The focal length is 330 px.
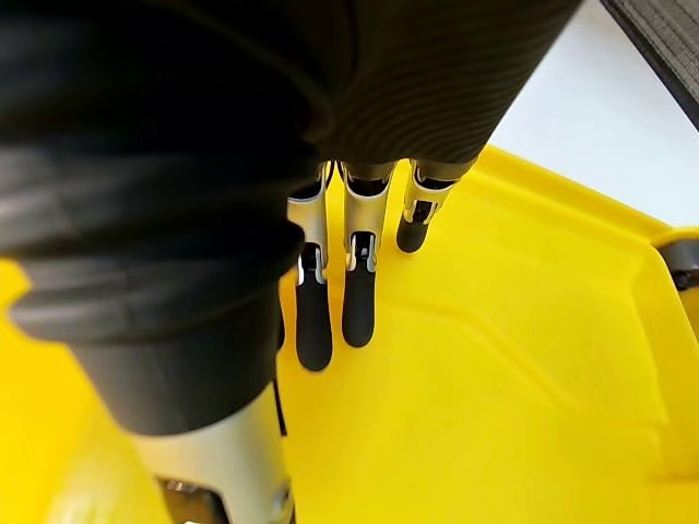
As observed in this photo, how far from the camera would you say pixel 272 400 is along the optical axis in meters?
0.070

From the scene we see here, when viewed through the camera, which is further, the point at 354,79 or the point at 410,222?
the point at 410,222

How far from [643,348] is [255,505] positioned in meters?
0.269

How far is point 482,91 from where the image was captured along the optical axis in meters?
0.061

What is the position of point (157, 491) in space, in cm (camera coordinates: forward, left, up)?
(12.3, 6.8, -8.2)

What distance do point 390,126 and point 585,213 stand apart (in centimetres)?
24.6

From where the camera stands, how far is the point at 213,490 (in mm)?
66

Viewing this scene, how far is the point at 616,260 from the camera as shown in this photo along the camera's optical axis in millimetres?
242

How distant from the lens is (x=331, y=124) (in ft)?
0.187

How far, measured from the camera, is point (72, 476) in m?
0.118

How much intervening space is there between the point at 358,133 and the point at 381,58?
0.70 inches

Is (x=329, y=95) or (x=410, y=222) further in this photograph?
(x=410, y=222)

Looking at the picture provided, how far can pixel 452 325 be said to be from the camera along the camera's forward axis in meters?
0.185

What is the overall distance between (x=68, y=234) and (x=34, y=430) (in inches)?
4.94

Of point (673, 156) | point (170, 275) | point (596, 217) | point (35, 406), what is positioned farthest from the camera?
point (673, 156)

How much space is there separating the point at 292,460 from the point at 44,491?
0.089 meters

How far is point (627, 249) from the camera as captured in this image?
0.806 ft

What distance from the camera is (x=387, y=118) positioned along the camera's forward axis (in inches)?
2.47

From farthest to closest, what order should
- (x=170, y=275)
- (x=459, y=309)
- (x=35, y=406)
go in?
(x=459, y=309) → (x=35, y=406) → (x=170, y=275)

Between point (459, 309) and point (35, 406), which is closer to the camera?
point (35, 406)

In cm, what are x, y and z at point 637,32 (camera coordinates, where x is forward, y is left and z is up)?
(45.8, -42.8, 34.9)

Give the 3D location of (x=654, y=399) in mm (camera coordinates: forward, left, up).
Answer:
(209, -204, -80)

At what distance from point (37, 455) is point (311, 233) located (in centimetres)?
12.9
